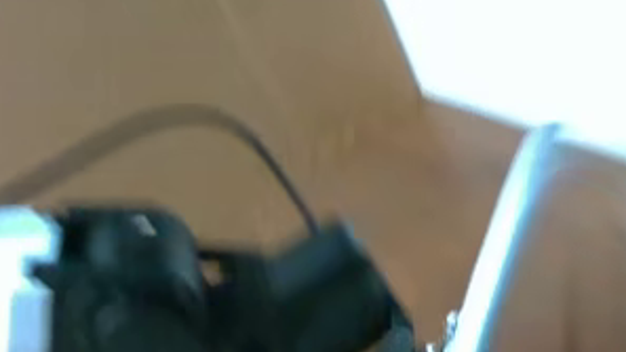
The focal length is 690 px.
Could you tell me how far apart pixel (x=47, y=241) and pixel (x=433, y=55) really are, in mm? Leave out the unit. 798
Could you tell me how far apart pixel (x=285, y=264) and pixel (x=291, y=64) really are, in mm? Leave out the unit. 697
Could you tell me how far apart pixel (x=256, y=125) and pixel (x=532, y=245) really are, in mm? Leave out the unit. 470
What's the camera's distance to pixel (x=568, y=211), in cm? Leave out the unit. 69.5
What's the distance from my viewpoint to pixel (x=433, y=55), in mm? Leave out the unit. 1020
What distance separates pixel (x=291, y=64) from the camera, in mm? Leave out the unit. 1010
